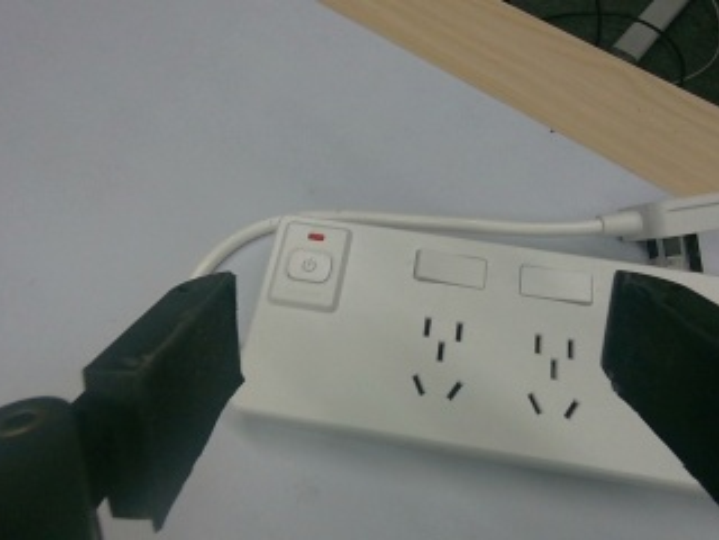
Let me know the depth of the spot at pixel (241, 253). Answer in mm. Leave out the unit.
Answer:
236
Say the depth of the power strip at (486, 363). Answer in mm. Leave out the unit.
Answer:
186
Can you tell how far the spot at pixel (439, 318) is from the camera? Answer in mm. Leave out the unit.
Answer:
194
